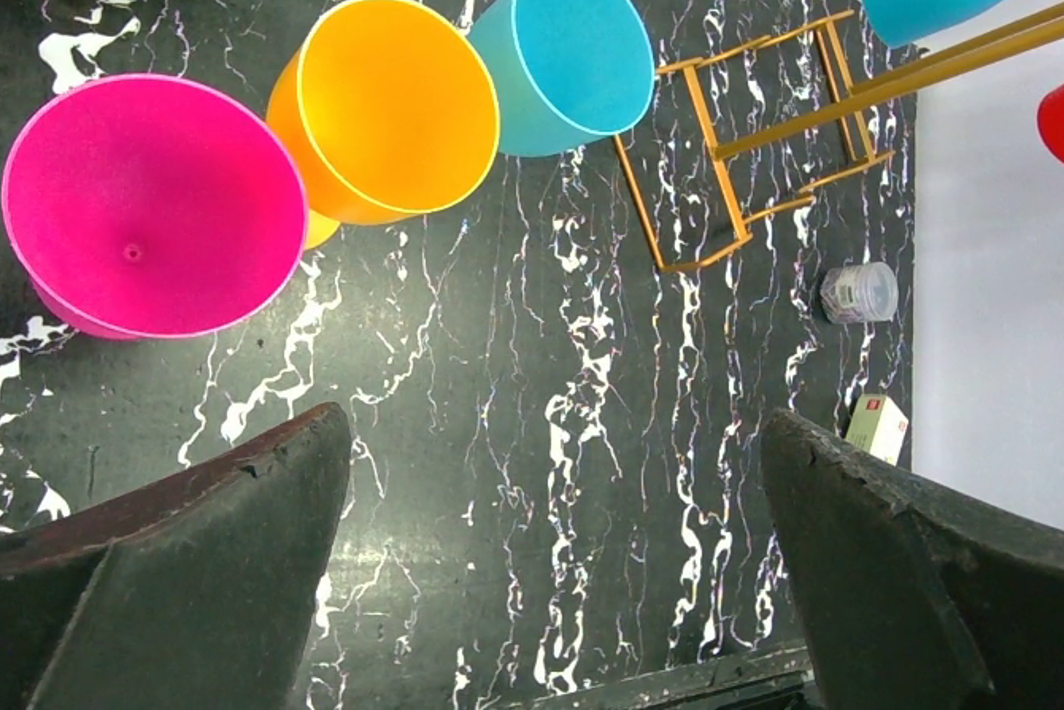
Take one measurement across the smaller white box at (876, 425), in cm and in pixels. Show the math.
Actual size ≈ 5.8 cm
Opposite edges: (853, 417), (904, 435)
Size in the image = √((904 - 853)² + (435 - 417)²) = 54 px
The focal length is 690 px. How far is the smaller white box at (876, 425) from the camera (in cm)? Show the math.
Depth = focal length · actual size / size in the image = 690 · 5.8 / 54 = 74.1 cm
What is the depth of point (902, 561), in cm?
8.7
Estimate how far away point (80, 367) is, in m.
0.331
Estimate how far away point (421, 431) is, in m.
0.438
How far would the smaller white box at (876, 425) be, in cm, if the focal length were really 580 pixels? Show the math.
Depth = focal length · actual size / size in the image = 580 · 5.8 / 54 = 62.3 cm
